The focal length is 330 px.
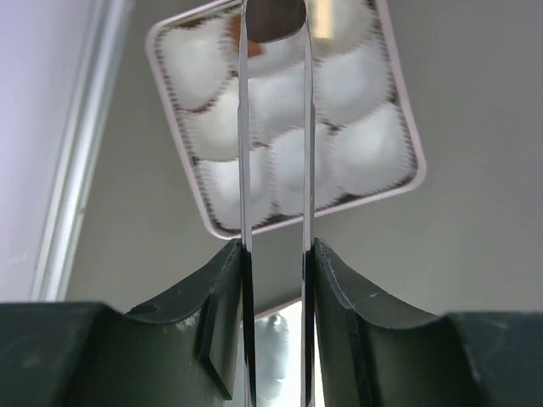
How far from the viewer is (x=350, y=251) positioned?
1.084 ft

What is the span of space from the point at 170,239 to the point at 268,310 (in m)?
0.125

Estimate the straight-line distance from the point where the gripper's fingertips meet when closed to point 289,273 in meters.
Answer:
0.196

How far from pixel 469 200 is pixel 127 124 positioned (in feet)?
1.122

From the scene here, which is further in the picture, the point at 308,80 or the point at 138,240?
the point at 138,240

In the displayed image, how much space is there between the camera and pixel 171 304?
0.077 metres

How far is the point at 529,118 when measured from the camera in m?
0.300

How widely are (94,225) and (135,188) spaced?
62mm

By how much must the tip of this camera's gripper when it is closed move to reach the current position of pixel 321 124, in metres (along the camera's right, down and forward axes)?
(0.037, -0.087, 0.132)

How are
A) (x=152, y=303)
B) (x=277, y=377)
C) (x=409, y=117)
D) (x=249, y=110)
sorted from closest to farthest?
(x=152, y=303) → (x=409, y=117) → (x=249, y=110) → (x=277, y=377)

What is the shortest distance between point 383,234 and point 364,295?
256mm

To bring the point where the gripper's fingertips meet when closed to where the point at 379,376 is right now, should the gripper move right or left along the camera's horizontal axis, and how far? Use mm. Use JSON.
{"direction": "right", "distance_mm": 17}

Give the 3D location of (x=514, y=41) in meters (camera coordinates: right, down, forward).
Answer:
(0.212, -0.145, 0.291)

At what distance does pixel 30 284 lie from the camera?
0.389 meters

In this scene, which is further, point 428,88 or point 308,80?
point 428,88

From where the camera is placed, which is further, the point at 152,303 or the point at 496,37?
the point at 496,37

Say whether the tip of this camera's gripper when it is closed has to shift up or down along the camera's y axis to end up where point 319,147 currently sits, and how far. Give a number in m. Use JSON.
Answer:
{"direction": "up", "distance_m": 0.067}

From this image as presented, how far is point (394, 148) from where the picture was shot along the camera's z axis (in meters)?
0.275

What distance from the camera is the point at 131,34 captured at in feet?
1.031

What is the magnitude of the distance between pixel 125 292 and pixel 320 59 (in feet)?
0.996

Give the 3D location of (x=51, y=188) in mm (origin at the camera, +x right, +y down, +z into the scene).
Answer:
(-254, -17, 371)

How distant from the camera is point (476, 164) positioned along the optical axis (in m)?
0.310

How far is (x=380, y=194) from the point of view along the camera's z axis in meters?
0.278

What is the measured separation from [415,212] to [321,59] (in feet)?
0.549

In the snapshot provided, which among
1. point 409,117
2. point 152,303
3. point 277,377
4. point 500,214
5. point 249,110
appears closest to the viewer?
point 152,303

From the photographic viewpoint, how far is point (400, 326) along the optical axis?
42 mm

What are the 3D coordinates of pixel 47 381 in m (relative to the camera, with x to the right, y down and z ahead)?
(-0.021, 0.017, 0.030)
